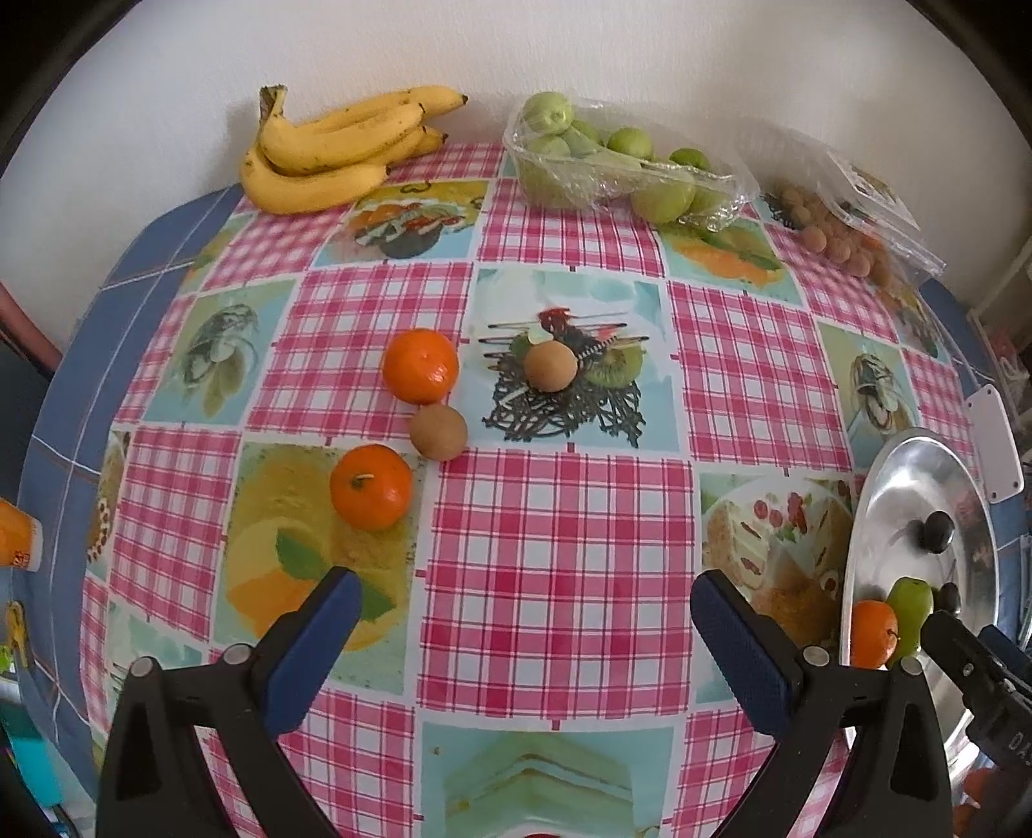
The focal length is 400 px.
Operator: Does the orange seen at (420, 359) surpass 3 inches in width? (yes/no)
Robot: No
Operator: Would you mind estimating how wide the small brown fruit seen at (438, 432) is? Report lengths in inches.
Robot: 1.0 inches
